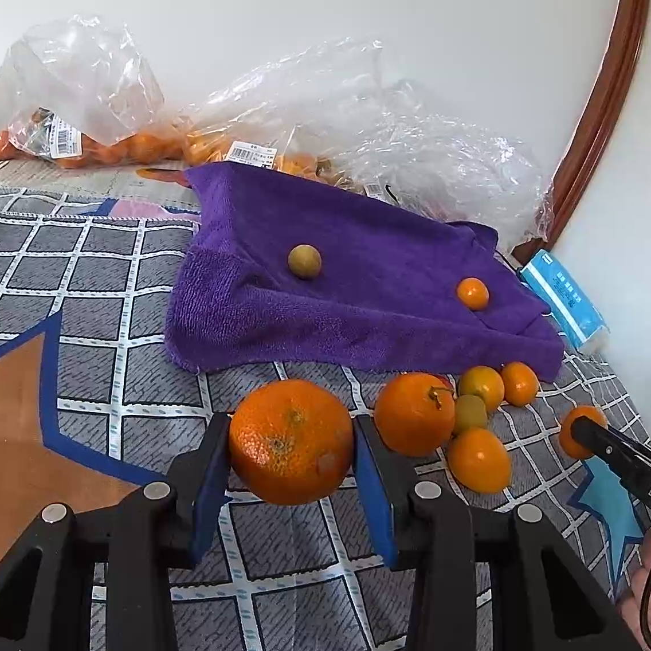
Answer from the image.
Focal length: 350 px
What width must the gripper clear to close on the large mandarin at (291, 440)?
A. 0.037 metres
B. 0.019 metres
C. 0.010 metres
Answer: A
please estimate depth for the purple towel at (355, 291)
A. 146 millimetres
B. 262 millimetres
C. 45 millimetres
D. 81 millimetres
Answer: B
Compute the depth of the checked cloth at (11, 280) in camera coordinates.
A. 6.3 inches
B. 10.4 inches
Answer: A
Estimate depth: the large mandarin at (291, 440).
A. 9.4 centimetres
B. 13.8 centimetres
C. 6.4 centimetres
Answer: A
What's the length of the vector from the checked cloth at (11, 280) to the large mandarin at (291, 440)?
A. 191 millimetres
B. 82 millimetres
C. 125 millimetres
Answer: A
